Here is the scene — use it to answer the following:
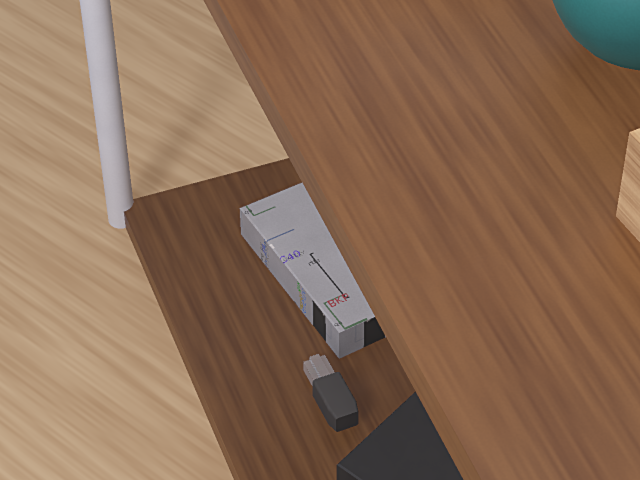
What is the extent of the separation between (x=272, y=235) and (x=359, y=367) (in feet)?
0.29

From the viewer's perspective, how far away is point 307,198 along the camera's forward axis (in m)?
0.94

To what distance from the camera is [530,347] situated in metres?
0.51

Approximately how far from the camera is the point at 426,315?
20.35 inches

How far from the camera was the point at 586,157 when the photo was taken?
0.56 m

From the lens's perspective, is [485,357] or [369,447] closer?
[485,357]

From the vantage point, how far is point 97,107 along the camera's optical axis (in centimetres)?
91.5

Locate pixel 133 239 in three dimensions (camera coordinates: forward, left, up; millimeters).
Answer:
(961, 102, 0)

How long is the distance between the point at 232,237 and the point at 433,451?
7.86 inches

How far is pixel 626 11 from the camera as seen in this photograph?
0.55 m

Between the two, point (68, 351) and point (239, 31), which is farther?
point (68, 351)

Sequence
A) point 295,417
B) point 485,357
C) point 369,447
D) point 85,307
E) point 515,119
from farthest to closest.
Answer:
point 85,307 → point 295,417 → point 369,447 → point 515,119 → point 485,357

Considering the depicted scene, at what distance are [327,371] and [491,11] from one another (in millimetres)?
299

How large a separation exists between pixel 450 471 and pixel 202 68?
14.38 inches

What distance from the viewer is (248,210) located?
938mm

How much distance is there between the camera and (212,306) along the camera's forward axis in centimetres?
91.9

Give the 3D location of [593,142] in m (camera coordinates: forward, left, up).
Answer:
(0.569, -0.088, 0.032)
